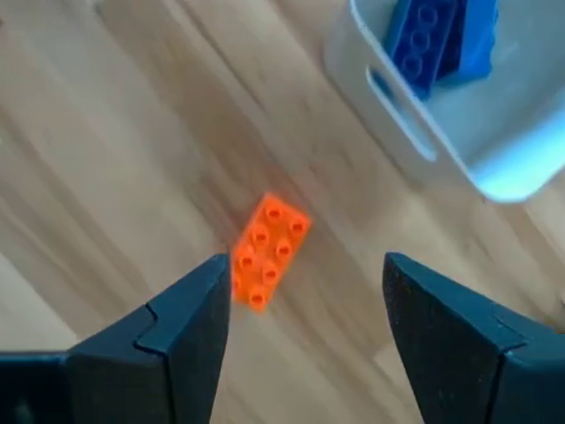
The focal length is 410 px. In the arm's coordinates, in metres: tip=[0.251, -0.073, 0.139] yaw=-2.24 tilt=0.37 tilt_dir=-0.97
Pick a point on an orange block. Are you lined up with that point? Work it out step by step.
Orange block: at (267, 247)
Spot straight below the gripper: (266, 231)
Offset right in the image: about 0.000 m
Offset up in the image: about -0.010 m
Image right, in the arm's axes = (cos(yaw), sin(yaw)) = (cos(-2.24), sin(-2.24)) = (-0.620, -0.784)
Image up, in the arm's axes = (-sin(yaw), cos(yaw)) = (0.784, -0.620)
Move = offset right * image right + offset up * image up = 0.000 * (-0.620, -0.784) + (-0.010) * (0.784, -0.620) = (-0.008, 0.006) m
Goal = tip + move = (0.251, -0.073) + (-0.008, 0.006) = (0.243, -0.067) m
Distance to move = sqrt((-0.008)^2 + 0.006^2) = 0.010 m
Lined up (within 0.02 m)? 0.010 < 0.02, so yes
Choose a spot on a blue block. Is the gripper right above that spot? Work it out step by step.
Blue block: at (419, 29)
Spot straight below the gripper: (266, 231)
Offset right in the image: about 0.095 m
Offset up in the image: about 0.123 m
Image right, in the arm's axes = (cos(yaw), sin(yaw)) = (cos(-2.24), sin(-2.24)) = (-0.620, -0.784)
Image up, in the arm's axes = (-sin(yaw), cos(yaw)) = (0.784, -0.620)
Move = offset right * image right + offset up * image up = 0.095 * (-0.620, -0.784) + 0.123 * (0.784, -0.620) = (0.038, -0.151) m
Goal = tip + move = (0.251, -0.073) + (0.038, -0.151) = (0.289, -0.224) m
Distance to move = sqrt(0.038^2 + (-0.151)^2) = 0.156 m
Lined up (within 0.02 m)? 0.156 >= 0.02, so no
